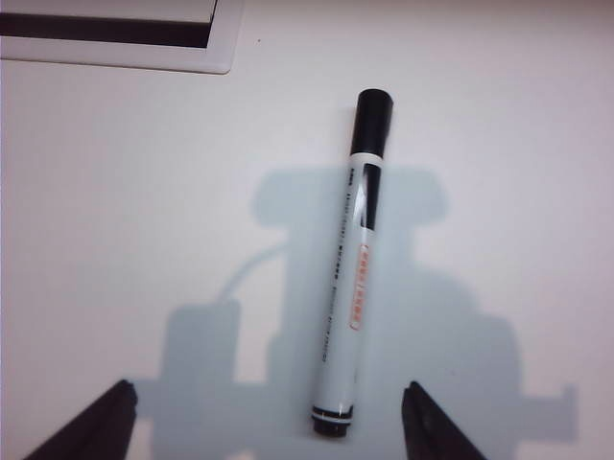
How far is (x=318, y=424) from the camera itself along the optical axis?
172 millimetres

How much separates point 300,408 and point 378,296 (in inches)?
2.28

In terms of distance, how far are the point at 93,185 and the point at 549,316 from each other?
0.221m

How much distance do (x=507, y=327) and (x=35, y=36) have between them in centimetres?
29.0

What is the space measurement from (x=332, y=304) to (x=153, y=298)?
8.5 centimetres

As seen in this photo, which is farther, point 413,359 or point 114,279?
point 114,279

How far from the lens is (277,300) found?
197 mm

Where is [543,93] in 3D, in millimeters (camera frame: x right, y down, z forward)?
(111, -65, 210)

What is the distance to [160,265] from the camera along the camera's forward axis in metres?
0.207

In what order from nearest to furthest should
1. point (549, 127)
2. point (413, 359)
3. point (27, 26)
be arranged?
point (413, 359)
point (549, 127)
point (27, 26)

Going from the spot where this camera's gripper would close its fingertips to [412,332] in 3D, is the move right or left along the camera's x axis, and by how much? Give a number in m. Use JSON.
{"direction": "right", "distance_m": 0.052}

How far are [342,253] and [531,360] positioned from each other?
8.9 cm

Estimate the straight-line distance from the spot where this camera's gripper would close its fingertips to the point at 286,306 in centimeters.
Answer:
10.0

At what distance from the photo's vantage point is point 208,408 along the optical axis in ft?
0.619

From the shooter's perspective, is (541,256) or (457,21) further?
(457,21)

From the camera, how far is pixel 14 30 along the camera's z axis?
0.251 metres

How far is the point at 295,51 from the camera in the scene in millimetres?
229

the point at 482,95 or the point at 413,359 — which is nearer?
the point at 413,359

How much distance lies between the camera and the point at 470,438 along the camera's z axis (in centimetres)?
17.6

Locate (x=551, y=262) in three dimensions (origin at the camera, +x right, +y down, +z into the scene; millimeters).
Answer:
(103, 15, 190)

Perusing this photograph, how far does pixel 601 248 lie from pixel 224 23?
0.708 feet

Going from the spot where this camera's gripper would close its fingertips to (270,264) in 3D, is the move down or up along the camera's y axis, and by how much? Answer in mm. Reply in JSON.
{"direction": "up", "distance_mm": 21}

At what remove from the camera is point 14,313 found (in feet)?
0.681

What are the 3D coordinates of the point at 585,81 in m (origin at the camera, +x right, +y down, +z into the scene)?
(0.131, -0.070, 0.210)

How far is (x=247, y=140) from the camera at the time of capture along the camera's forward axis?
8.61 inches

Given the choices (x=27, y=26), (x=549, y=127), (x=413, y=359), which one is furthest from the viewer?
(x=27, y=26)

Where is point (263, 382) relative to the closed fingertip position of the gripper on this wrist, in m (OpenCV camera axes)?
(-0.012, 0.030, 0.093)
